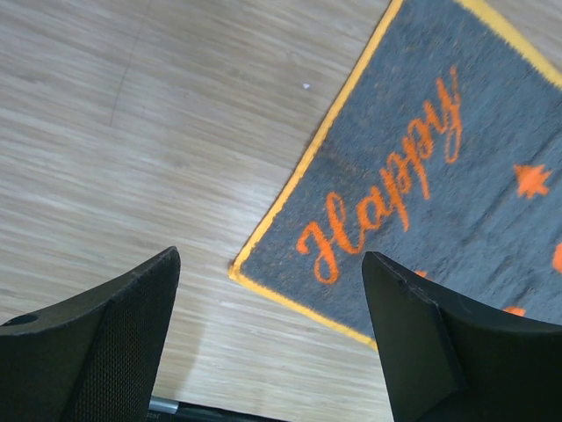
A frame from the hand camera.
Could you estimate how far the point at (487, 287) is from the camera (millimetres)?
Depth: 298 mm.
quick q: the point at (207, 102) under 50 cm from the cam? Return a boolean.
True
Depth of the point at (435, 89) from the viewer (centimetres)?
About 23.2 cm.
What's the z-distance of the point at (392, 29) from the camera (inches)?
That's 8.5 in.
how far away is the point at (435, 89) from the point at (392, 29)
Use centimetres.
5.0 cm or so.
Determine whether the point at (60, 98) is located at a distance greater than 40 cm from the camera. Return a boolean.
False
